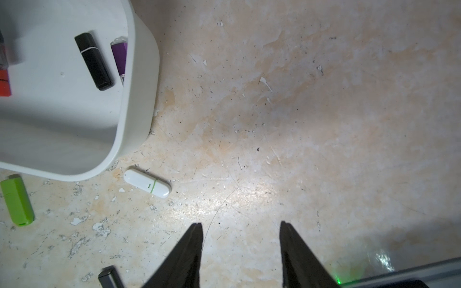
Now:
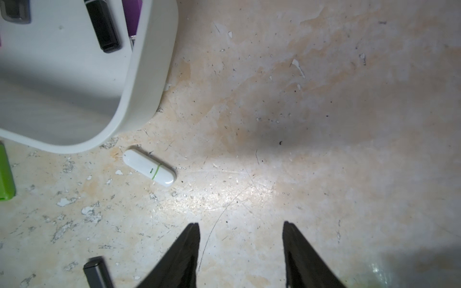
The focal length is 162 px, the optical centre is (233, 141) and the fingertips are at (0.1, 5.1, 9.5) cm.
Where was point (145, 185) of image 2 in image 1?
[145, 198]
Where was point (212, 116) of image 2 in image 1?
[197, 133]
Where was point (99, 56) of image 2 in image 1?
[96, 94]
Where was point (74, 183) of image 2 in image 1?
[83, 203]
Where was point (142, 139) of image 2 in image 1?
[139, 159]
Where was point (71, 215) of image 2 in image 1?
[84, 232]
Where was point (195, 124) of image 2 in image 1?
[183, 141]
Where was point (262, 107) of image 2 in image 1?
[239, 120]
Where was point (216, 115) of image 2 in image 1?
[200, 132]
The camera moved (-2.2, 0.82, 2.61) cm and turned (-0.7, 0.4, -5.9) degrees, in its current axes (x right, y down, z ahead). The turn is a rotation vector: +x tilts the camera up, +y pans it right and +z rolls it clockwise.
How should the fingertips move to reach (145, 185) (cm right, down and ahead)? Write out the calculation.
Same point in image 1: (145, 198)
Lens distortion: small
With the camera's turn undone = (145, 198) rotated by (0.7, -0.4, 5.9) degrees = (139, 187)
Disparity in x = 139 - 145 = -6 px, too small to triangulate
Depth ≈ 18.0 cm
Right of the camera ≈ -9.8 cm
Down from the camera ≈ 4.5 cm
From the fingertips = (right, down, depth) - fingertips = (-9.8, 4.5, 18.0) - (0.1, 5.1, 9.5) = (-9.9, -0.6, 8.5) cm
If I closed now, would that point be between the fingertips? no
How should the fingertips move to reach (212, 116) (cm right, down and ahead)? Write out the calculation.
Same point in image 1: (197, 133)
Lens distortion: small
With the camera's turn undone = (197, 133) rotated by (0.7, -0.4, 5.9) degrees = (197, 127)
Disparity in x = 197 - 212 = -15 px
Pixels from centre = 197 - 233 = -36 px
Depth = (focal length * move right - pixels from centre * move ahead) / disparity = (162 * (-2.2) - (-36) * 2.61) / (-15) = (-356.4 - (-93.96)) / (-15) = -262.44 / (-15) = 17.5 cm
Right of the camera ≈ -2.3 cm
Down from the camera ≈ -2.5 cm
From the fingertips = (right, down, depth) - fingertips = (-2.3, -2.5, 17.5) - (0.1, 5.1, 9.5) = (-2.4, -7.6, 8.0) cm
If I closed now, would that point be between the fingertips? no
